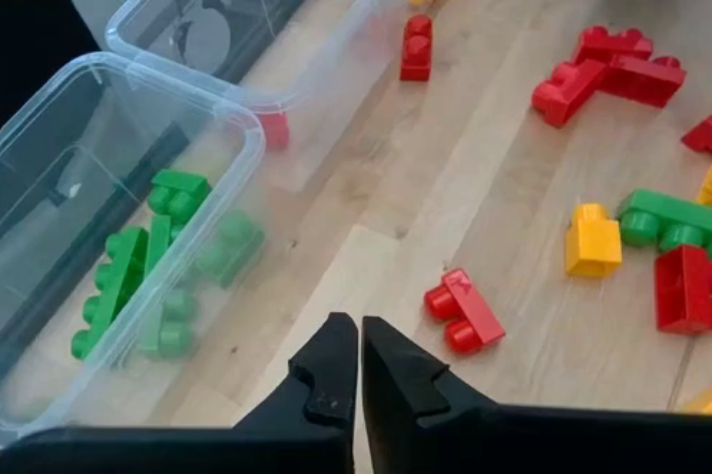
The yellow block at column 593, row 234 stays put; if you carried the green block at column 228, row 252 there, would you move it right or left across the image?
right
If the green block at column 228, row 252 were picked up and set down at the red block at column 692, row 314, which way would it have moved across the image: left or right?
right
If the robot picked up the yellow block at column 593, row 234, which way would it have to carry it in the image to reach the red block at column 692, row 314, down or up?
down
